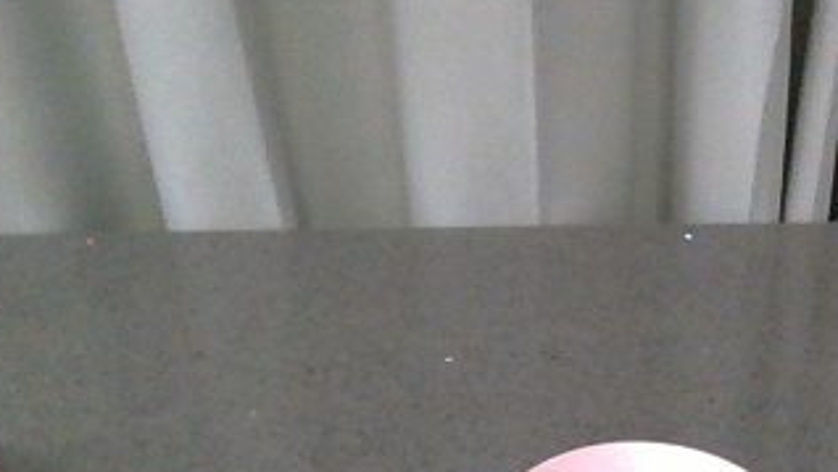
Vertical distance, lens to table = 305 mm
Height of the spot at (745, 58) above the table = 125 mm
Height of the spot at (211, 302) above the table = 0 mm
